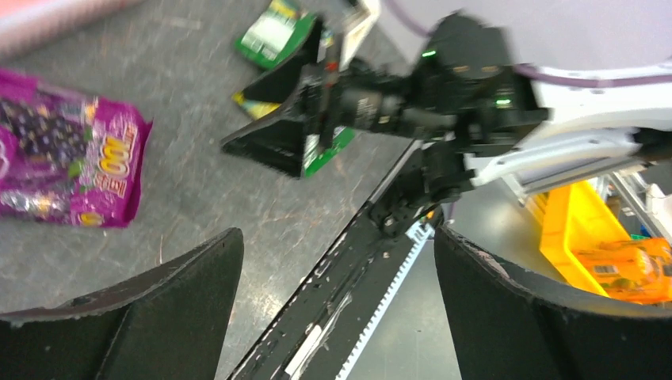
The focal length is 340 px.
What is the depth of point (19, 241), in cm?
33.6
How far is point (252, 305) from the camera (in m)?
0.431
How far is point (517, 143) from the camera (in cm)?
32.6
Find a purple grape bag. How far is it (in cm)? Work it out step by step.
Location: (73, 134)
Edge pixels: (59, 222), (76, 92)
Size in the image = √((76 − 59)² + (222 − 92)²) = 131 px
Real size ≈ 13.5 cm
Depth = focal length × real size ÷ size in the image = 340 × 13.5 ÷ 131 = 35.0 cm
